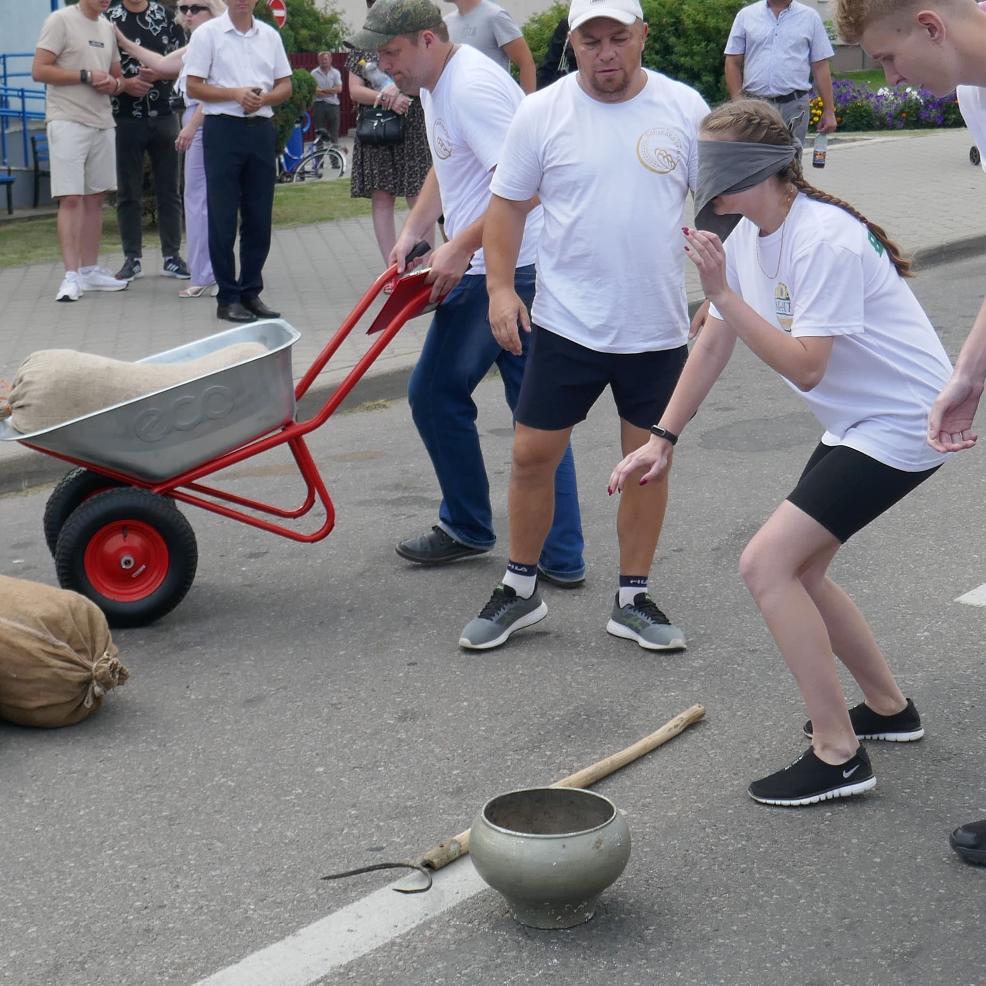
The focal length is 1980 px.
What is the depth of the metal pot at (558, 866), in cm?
389.8
